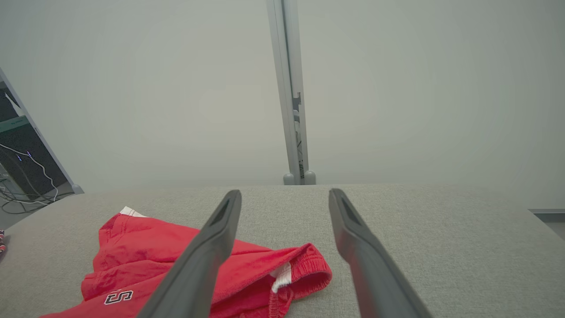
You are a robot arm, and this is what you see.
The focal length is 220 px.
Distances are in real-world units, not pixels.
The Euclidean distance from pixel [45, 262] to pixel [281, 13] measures 70.1 centimetres.
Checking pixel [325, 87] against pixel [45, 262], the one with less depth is pixel [45, 262].
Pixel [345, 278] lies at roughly 24.9 centimetres from the camera.
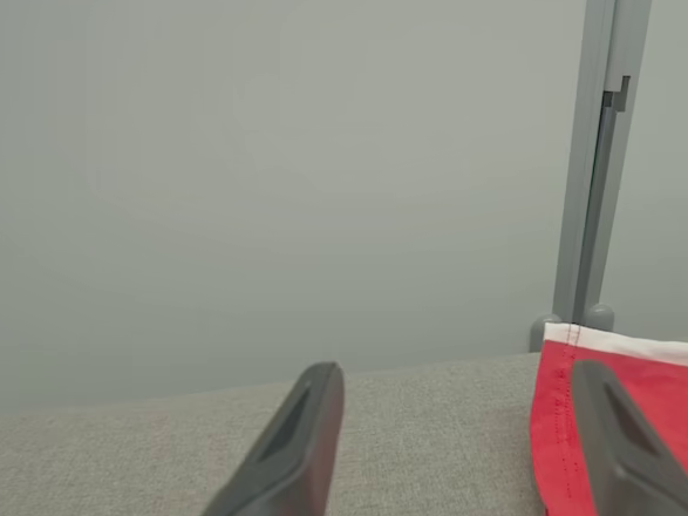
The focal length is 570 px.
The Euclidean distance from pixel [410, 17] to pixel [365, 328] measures 31.3 centimetres.
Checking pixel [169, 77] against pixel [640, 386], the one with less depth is pixel [640, 386].
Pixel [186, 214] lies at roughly 59.2 centimetres from the camera.
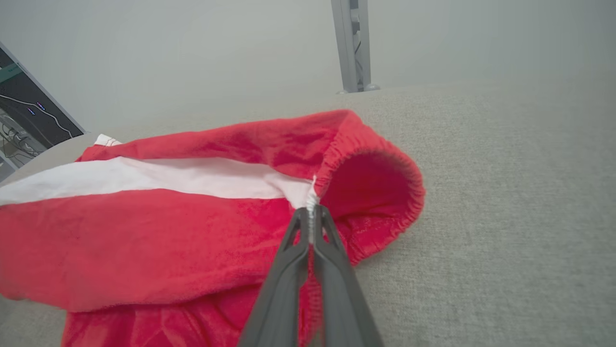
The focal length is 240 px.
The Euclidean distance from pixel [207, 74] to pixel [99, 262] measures 62.7 centimetres.
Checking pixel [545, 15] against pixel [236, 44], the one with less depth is pixel [545, 15].
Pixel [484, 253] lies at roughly 12.0 centimetres from the camera.
